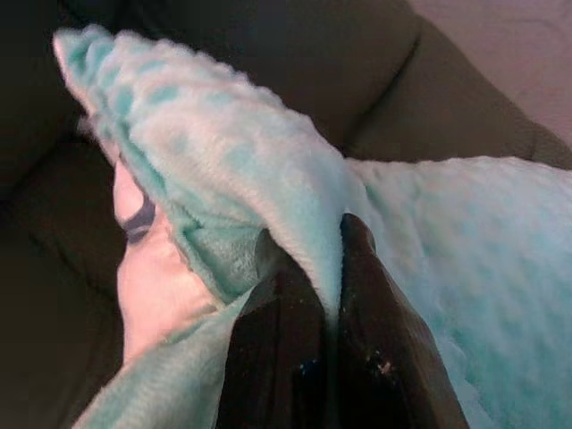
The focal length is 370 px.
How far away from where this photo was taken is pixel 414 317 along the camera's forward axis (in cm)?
6.6

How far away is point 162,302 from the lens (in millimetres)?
113

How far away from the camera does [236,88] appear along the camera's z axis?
0.393 ft

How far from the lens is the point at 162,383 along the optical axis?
0.069 m

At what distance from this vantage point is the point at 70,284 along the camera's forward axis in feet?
1.396

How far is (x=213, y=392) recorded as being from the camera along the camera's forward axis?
0.231 feet

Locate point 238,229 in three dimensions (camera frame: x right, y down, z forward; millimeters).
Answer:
(-16, 3, 104)

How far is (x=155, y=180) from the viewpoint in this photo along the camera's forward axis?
0.117 meters

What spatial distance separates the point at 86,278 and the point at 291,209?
453 millimetres

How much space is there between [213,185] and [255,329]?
49 mm

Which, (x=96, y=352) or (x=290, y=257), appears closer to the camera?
(x=290, y=257)

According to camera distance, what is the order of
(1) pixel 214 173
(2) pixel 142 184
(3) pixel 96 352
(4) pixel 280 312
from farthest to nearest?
(3) pixel 96 352, (2) pixel 142 184, (1) pixel 214 173, (4) pixel 280 312

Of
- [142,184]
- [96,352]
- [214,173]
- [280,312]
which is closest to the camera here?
[280,312]

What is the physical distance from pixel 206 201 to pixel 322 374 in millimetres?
62

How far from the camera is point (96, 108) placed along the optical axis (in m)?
0.131

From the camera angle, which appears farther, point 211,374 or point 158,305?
point 158,305

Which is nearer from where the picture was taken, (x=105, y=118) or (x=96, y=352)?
(x=105, y=118)

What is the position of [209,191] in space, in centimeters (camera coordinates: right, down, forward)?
(-2.3, -0.7, 10.2)

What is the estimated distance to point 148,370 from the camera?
7.2cm

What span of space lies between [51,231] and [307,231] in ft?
1.620

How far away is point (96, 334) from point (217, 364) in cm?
40.4

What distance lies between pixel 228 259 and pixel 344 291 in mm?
47

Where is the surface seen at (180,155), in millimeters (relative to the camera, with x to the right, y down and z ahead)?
(-33, -18, 106)
